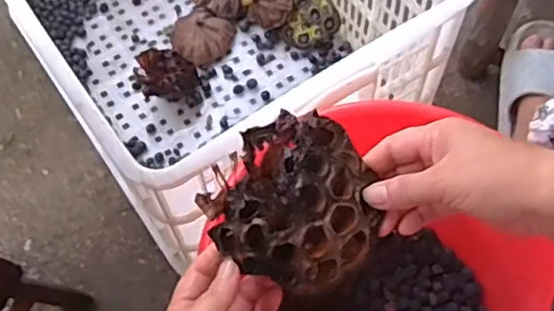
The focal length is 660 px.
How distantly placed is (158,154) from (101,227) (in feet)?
0.405

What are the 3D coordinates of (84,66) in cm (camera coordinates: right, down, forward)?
(-28.2, -13.1, 96.7)

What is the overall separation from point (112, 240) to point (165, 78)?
22.9 centimetres

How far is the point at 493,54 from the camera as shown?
92.0cm

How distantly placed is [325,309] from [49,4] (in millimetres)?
630

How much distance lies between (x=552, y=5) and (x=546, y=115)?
13.85 inches

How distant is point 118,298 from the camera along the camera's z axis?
0.835m

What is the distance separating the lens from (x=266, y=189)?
416 millimetres

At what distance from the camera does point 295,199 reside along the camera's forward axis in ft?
1.376

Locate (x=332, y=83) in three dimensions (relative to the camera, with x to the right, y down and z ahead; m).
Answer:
(0.052, -0.068, 0.619)

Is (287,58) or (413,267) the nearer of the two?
(413,267)

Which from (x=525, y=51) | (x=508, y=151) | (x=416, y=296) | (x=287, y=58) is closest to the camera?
(x=508, y=151)

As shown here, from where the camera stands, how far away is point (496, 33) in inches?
34.69

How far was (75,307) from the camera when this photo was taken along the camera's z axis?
81.7cm

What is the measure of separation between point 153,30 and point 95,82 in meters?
0.119

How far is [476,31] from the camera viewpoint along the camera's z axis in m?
0.886

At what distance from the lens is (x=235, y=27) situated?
0.982m

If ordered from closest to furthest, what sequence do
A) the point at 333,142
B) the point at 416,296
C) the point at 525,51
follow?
the point at 333,142 → the point at 416,296 → the point at 525,51

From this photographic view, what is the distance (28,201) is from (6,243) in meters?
0.063

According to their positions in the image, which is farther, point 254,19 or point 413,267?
point 254,19

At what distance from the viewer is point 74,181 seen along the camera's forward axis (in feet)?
2.990

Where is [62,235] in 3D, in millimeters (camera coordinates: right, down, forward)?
(-284, 105, 878)
